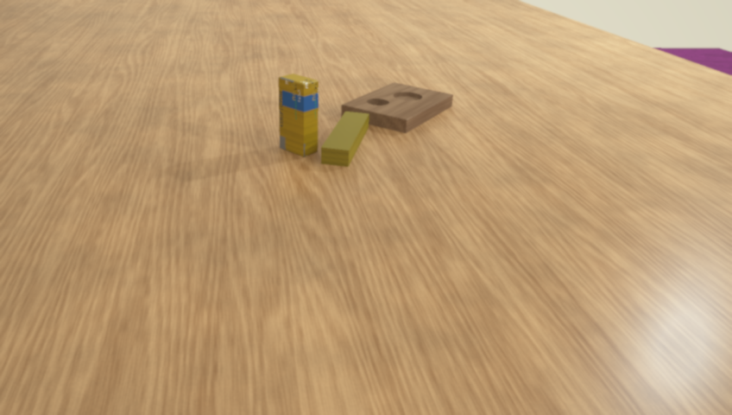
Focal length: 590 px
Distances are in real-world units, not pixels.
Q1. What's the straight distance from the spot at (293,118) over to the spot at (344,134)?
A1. 0.039 metres

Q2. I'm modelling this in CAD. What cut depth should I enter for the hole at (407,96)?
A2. 0.004 metres

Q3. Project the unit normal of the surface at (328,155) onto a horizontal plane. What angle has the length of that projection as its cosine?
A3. 0 degrees

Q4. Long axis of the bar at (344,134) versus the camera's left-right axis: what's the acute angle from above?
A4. 80 degrees

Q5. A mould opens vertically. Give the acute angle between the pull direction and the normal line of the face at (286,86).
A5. 90 degrees

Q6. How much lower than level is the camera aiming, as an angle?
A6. 27 degrees

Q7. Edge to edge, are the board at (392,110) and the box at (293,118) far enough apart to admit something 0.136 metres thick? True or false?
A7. false

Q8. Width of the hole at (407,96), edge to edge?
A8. 0.025 metres

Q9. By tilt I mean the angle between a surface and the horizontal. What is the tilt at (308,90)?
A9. 90 degrees

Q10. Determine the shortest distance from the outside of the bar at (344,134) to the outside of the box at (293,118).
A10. 0.007 metres

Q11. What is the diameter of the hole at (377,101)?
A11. 0.019 metres

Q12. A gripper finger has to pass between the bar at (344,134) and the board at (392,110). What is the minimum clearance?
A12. 0.008 metres

